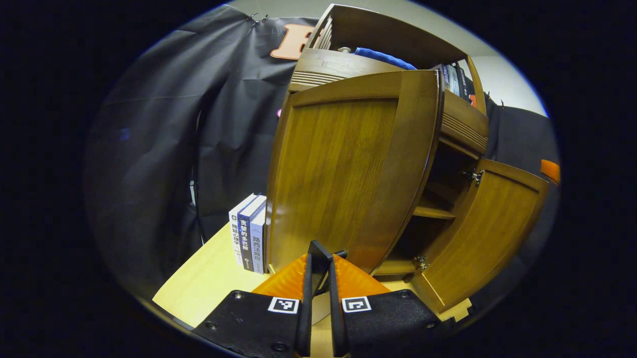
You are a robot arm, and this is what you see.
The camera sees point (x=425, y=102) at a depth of 8.1 cm.
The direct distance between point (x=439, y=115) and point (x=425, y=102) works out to 1.5 cm.
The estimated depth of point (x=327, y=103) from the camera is 19.1 cm.
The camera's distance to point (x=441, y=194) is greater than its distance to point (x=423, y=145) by 35.2 cm.
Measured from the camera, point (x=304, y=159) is 23.7 cm away.
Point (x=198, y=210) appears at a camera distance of 59.2 cm.
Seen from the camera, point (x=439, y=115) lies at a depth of 7.6 cm.
